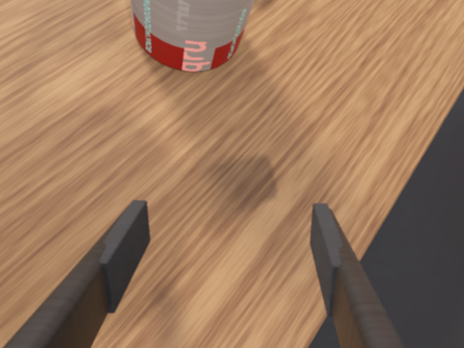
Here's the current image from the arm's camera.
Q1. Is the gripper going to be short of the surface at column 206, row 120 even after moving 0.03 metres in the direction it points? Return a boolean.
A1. True

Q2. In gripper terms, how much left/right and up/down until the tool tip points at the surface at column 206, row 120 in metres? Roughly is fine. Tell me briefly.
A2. It needs 0.02 metres left and 0.03 metres up.

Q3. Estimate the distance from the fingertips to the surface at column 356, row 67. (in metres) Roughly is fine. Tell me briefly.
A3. Close to 0.15 metres.

